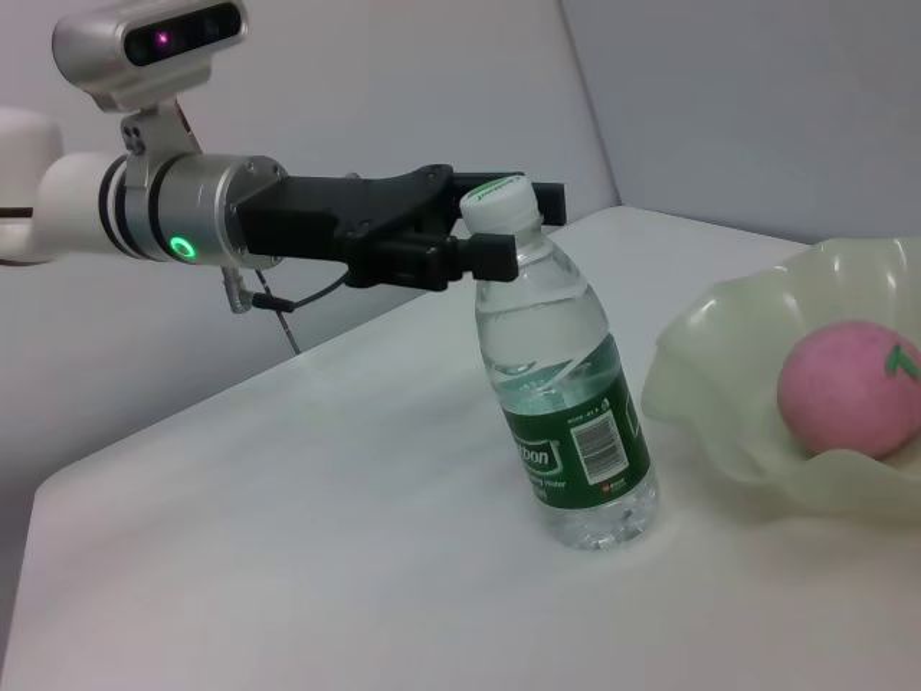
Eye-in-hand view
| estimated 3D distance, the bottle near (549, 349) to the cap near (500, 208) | 2.5 inches |
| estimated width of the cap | 1.2 inches |
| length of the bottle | 7.0 inches |
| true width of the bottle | 2.2 inches |
